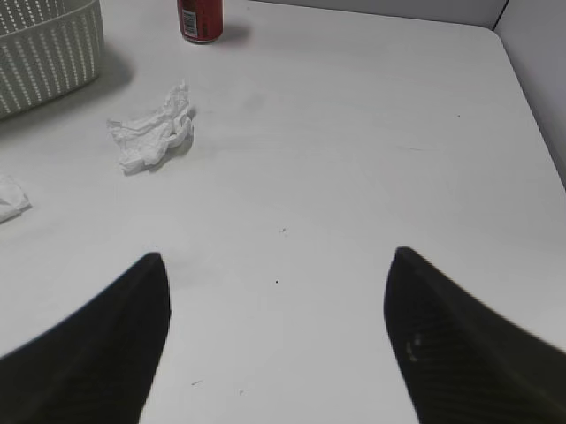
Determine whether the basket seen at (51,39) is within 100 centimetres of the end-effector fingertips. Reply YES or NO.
YES
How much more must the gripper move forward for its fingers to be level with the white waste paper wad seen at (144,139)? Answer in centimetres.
The white waste paper wad seen at (144,139) is 33.8 centimetres ahead.
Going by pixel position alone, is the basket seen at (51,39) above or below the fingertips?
The basket seen at (51,39) appears above the fingertips in the 2D image.
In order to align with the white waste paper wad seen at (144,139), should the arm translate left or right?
Easy: left.
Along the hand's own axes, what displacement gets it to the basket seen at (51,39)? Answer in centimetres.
Using the gripper's own axes, the move from the fingertips to the basket seen at (51,39) is 21.7 centimetres to the left, 3.6 centimetres up and 36.0 centimetres forward.
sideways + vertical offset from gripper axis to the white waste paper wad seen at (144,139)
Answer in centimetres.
The in-plane displacement from the gripper axis to the white waste paper wad seen at (144,139) amounts to 13.4 centimetres to the left and 5.9 centimetres down.
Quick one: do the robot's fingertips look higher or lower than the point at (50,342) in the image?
In the image, the robot's fingertips appear higher than the point at (50,342).
